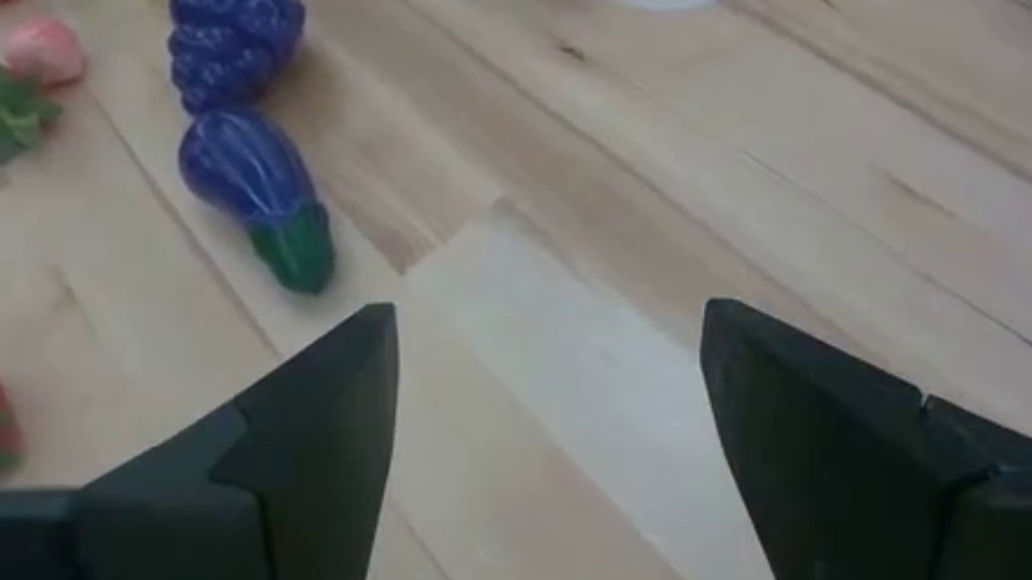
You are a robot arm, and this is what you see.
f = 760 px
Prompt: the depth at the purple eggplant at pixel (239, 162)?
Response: 24.5 cm

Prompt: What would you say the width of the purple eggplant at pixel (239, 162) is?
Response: 2.8 cm

